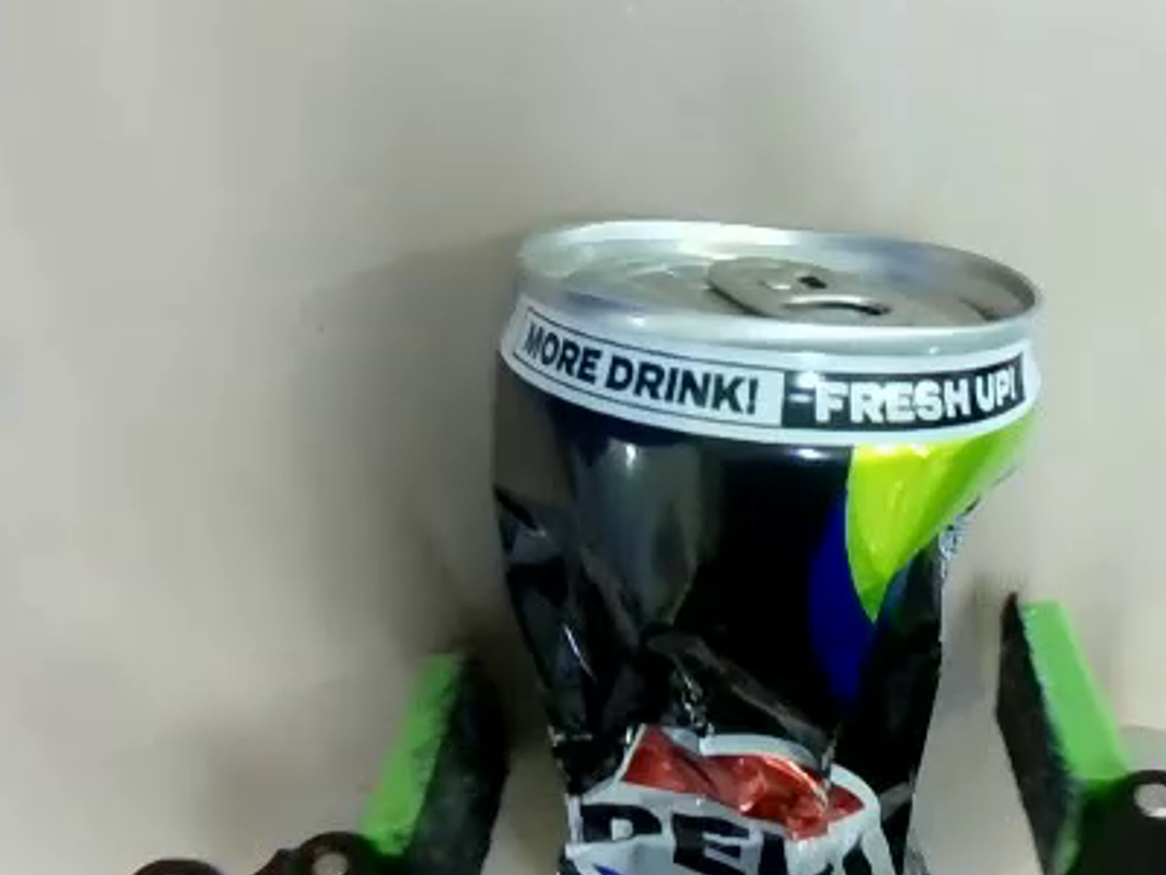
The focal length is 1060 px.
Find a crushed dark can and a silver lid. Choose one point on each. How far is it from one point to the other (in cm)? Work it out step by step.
Crushed dark can: pixel (756, 424), depth ≈ 9.3 cm
Silver lid: pixel (794, 272), depth ≈ 11.2 cm
Difference across the image ≈ 1.6 cm
Depth difference = 11.2 - 9.3 = 1.9 cm
Distance = √(difference across the image² + depth difference²) = √(1.6² + 1.9²) = 2.5 cm
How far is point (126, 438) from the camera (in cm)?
13.3
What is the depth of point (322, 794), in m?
0.155
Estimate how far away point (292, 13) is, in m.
0.119
